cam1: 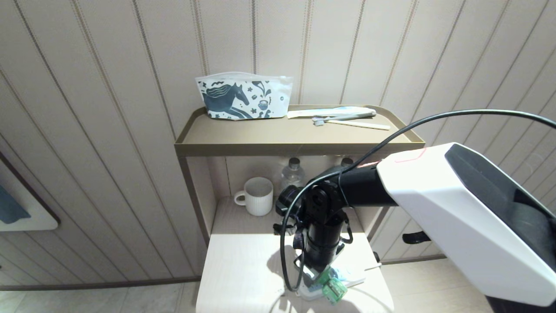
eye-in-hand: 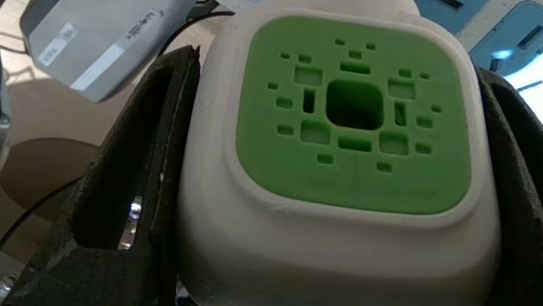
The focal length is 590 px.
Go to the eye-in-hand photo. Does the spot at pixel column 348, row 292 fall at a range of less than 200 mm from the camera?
yes
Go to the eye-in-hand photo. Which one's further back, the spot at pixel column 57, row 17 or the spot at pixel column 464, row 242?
the spot at pixel column 57, row 17
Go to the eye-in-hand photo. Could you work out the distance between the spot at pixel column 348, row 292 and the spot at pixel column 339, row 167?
17 mm
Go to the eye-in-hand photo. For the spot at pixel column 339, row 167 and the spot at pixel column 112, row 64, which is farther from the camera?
the spot at pixel column 112, row 64
